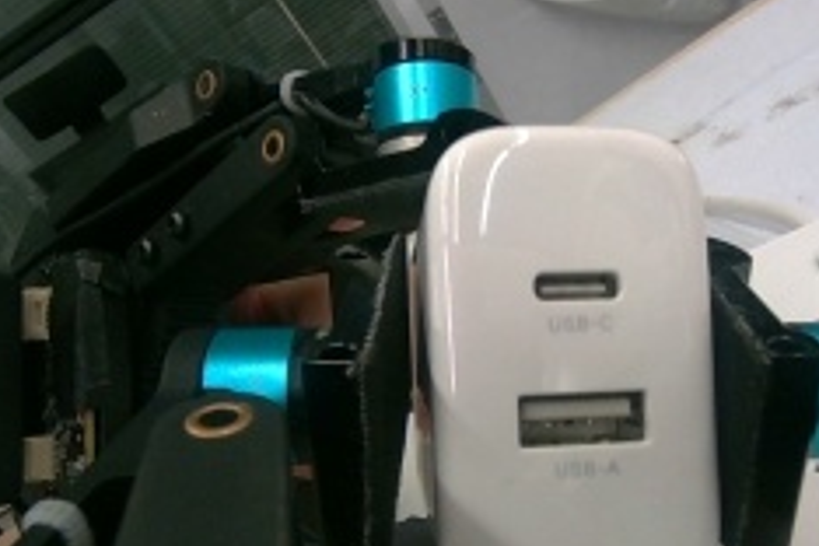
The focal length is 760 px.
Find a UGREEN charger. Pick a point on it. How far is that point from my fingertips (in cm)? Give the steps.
Where the fingertips would meet: at (531, 379), depth ≈ 11.2 cm
UGREEN charger: at (561, 274), depth ≈ 9.2 cm
Forward = object depth - fingertip depth = 9.2 - 11.2 = -2.0 cm
Right of the fingertips ≈ 0.2 cm
Down from the fingertips ≈ -1.4 cm
Distance = √(forward² + right² + down²) = √((-2.0)² + 0.2² + (-1.4)²) = 2.4 cm
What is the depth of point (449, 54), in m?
0.11
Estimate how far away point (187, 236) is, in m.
0.13
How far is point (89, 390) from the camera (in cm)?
13.7
